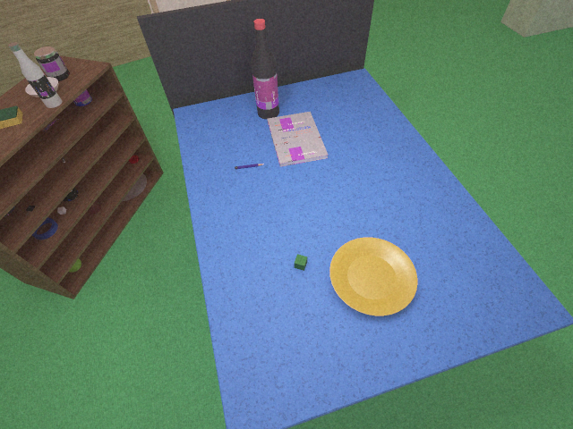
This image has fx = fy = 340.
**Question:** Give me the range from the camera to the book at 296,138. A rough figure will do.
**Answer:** 1056 mm

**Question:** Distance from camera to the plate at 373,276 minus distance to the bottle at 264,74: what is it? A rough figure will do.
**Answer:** -230 mm

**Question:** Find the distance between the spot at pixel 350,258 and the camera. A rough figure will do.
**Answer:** 805 mm

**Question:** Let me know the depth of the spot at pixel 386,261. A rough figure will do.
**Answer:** 801 mm

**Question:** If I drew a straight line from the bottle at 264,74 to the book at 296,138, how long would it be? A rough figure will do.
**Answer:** 214 mm

